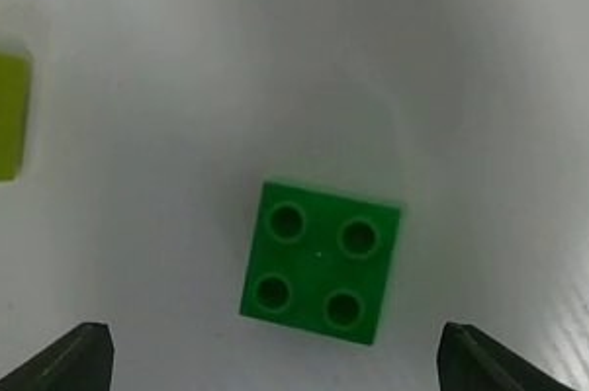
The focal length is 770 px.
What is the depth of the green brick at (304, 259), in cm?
17.2
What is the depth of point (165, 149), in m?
0.194
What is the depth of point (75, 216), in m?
0.200
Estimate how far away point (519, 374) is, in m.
0.112
